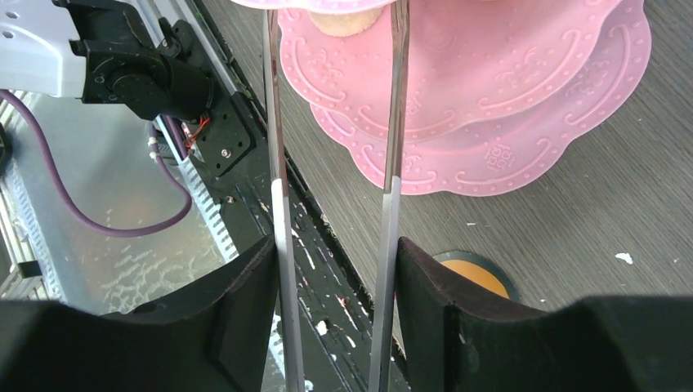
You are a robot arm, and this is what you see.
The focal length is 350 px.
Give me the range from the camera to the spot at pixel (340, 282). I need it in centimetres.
35.1
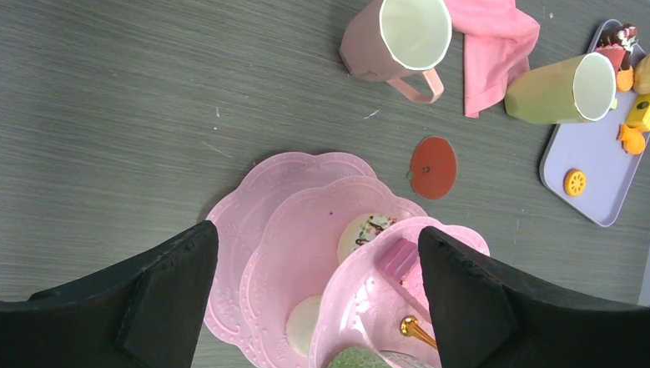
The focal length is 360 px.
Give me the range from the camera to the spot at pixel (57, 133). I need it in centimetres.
33.2
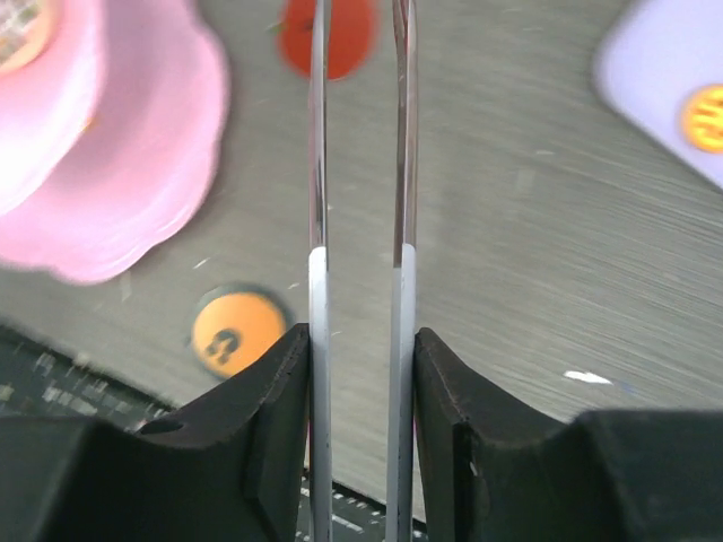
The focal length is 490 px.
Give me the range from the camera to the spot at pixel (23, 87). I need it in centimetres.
29.8
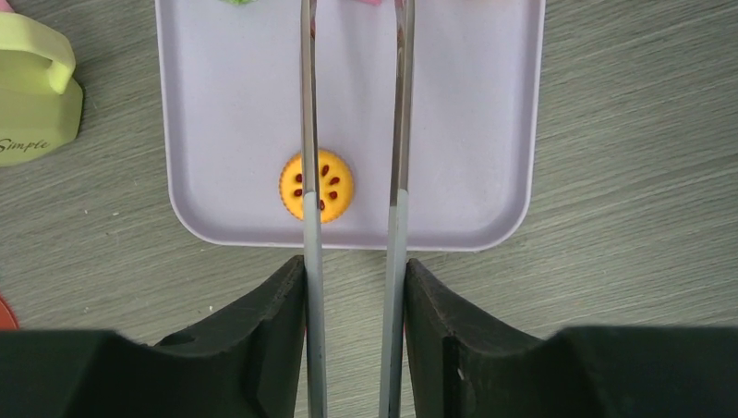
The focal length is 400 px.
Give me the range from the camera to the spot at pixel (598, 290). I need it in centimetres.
25.5
